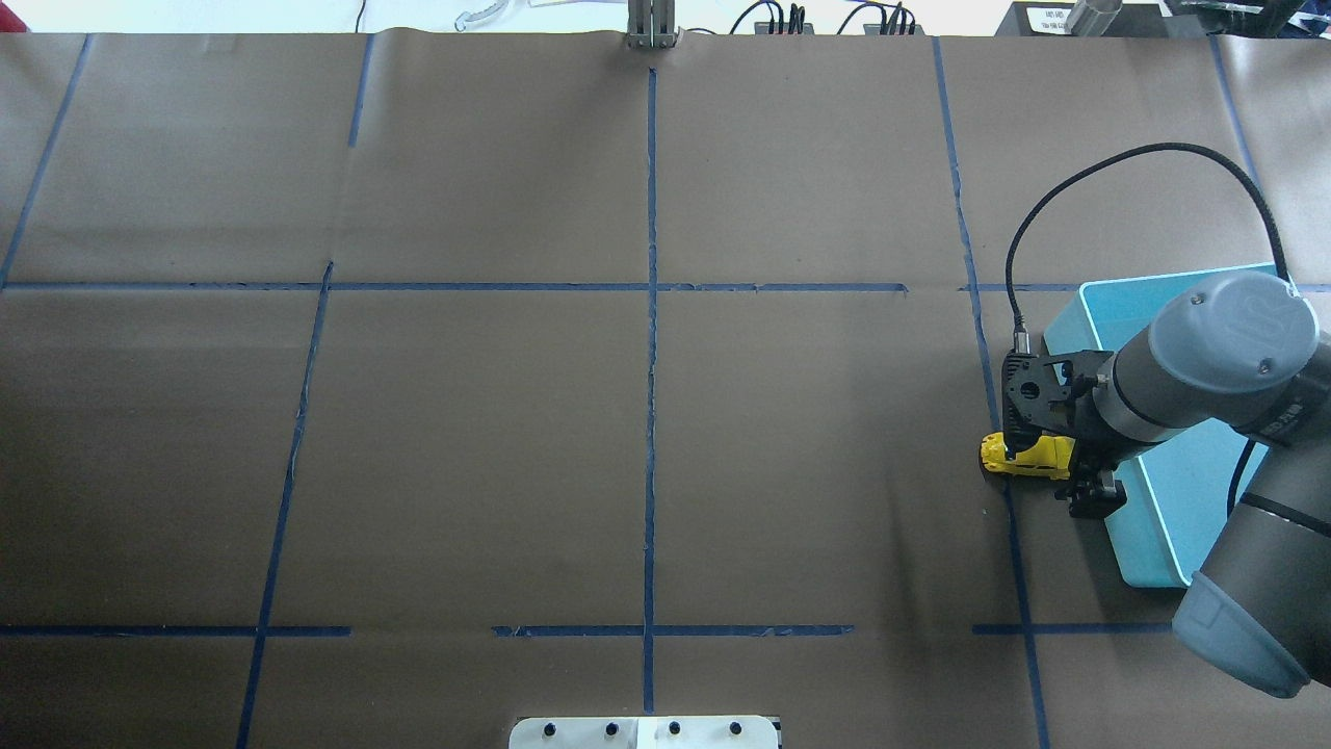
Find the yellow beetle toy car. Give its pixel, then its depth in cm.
(1048, 458), 78.7 cm
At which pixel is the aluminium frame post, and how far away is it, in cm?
(650, 23), 99.0 cm
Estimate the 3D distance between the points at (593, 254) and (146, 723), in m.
0.679
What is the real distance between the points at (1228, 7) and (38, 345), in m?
1.771
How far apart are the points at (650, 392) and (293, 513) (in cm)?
41.3
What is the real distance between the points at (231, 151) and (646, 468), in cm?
70.5
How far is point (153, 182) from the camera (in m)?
0.941
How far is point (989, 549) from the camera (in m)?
0.789
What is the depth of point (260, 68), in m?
1.021
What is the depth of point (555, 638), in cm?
75.4
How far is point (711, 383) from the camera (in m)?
0.853
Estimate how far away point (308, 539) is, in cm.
78.9
